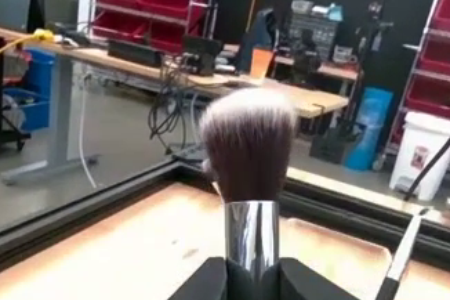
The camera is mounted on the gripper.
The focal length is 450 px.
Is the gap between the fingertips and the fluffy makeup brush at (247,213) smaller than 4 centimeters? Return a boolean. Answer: True
